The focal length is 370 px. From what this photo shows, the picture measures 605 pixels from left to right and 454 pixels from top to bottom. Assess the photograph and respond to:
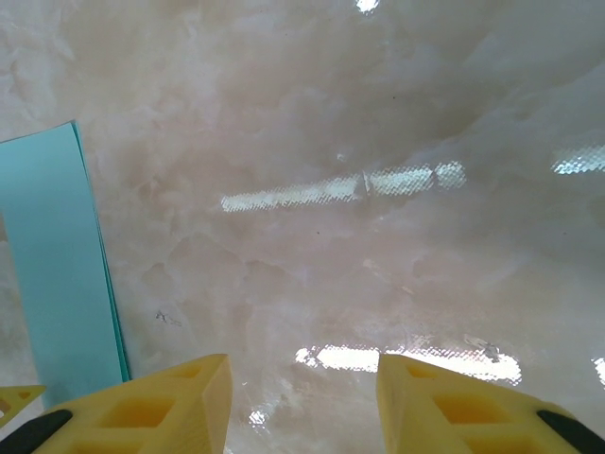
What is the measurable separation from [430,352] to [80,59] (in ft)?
0.685

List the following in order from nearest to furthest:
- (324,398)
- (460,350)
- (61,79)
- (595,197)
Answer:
(595,197), (460,350), (324,398), (61,79)

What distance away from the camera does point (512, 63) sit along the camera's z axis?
10.9 centimetres

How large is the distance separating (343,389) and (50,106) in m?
0.208

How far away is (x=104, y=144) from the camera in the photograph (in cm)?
18.7

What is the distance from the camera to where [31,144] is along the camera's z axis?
212 millimetres

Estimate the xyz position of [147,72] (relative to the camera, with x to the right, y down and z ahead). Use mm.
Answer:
(-70, -72, 166)

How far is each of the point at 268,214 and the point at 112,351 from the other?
14.0 cm

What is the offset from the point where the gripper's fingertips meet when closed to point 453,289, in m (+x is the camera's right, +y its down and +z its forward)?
(0.051, -0.015, 0.035)

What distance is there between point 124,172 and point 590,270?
0.195 meters

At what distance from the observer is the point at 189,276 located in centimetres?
17.9

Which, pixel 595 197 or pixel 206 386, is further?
pixel 595 197

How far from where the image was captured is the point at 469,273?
12.5 centimetres

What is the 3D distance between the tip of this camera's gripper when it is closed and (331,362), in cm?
6.5

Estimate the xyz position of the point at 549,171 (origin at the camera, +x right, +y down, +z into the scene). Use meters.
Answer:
(0.074, -0.018, 0.110)

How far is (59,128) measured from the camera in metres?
0.199

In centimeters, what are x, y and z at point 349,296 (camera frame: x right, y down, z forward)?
(1.8, 2.6, 14.5)

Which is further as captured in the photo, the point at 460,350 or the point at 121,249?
the point at 121,249

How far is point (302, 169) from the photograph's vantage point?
0.143 meters

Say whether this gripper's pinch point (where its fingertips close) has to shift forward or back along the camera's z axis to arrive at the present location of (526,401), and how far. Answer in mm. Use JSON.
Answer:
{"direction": "back", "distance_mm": 27}

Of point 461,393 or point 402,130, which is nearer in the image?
point 461,393

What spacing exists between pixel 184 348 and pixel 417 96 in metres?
0.159

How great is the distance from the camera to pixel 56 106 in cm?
19.7

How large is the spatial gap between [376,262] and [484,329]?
4.3cm

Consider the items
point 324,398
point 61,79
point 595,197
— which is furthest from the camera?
point 61,79

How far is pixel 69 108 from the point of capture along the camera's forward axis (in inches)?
7.59

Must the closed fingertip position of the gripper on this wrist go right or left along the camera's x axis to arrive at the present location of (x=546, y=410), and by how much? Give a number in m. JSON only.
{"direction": "right", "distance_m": 0.041}
